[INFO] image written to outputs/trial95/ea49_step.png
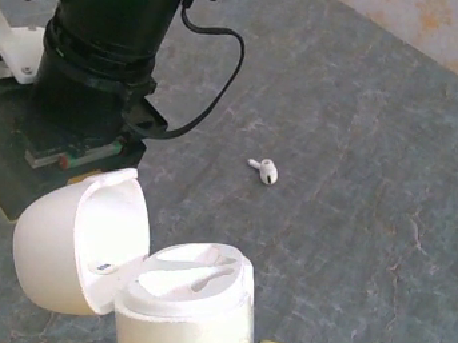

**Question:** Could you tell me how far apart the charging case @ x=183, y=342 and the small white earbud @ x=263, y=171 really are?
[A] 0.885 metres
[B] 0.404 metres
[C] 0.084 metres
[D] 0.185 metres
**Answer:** B

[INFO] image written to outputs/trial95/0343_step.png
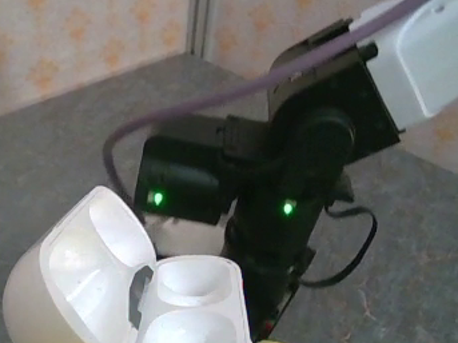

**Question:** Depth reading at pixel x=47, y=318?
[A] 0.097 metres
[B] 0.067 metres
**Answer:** B

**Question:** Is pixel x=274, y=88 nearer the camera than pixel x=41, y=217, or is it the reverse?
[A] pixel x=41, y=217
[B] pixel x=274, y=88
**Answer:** B

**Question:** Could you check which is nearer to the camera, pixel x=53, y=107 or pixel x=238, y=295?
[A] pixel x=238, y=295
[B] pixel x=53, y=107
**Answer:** A

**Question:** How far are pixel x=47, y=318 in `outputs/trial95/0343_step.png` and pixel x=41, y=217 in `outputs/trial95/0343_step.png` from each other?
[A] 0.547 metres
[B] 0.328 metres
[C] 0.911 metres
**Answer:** A

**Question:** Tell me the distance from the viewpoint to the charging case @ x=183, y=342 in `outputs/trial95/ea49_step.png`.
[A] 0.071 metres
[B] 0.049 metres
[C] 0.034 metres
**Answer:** A

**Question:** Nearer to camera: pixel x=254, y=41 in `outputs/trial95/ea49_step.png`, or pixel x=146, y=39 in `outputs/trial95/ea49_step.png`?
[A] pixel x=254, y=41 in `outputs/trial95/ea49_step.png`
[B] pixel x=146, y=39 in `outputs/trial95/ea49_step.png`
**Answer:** B

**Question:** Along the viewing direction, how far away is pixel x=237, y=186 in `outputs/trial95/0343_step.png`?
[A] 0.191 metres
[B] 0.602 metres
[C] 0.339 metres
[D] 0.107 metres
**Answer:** C

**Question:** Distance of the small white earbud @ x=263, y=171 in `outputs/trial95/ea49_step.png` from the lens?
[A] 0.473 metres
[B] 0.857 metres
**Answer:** A

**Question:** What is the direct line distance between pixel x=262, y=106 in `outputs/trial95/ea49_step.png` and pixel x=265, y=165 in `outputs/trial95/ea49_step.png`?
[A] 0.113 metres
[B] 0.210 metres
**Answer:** A

